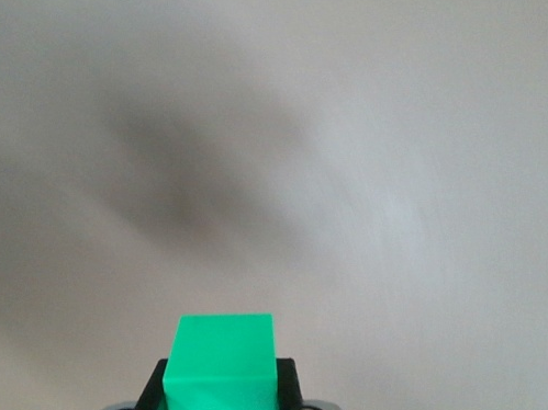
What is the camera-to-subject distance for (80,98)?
0.285 metres

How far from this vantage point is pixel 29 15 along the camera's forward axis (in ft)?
0.913

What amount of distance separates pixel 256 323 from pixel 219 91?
0.582 ft

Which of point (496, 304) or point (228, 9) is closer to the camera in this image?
point (228, 9)

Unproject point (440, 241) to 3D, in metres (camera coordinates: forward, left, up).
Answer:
(0.294, -0.114, -0.025)

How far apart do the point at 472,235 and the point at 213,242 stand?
17.7 cm

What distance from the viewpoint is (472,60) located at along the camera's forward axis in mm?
275

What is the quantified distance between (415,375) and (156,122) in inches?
10.18

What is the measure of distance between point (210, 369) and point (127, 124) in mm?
208

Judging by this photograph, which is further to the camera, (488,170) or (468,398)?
(468,398)

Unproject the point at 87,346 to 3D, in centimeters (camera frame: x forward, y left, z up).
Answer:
(31.4, 14.3, -10.9)

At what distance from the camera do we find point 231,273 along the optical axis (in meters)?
0.301

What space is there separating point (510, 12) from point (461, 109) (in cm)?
6.2

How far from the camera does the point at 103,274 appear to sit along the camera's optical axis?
11.98 inches

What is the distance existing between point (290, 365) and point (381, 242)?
0.163 meters

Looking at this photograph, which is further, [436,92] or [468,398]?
[468,398]

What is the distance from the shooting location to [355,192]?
0.951 ft

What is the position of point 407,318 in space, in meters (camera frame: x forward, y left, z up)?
(0.303, -0.095, -0.081)

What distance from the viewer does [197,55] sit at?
27.9 centimetres

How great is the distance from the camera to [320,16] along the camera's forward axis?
274 millimetres

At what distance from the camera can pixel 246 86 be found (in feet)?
0.923
